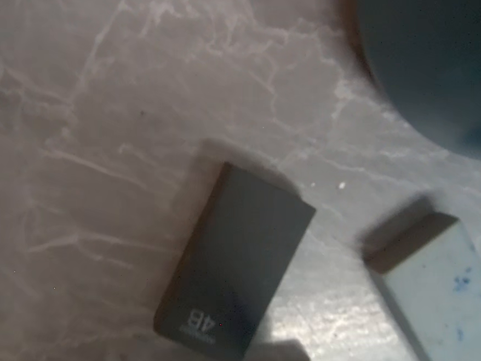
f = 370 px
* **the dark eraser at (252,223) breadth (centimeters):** 2.5
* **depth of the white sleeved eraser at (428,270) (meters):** 0.096
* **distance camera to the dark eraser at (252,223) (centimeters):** 9.1
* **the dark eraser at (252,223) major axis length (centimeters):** 4.4
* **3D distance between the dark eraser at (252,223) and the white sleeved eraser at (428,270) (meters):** 0.049
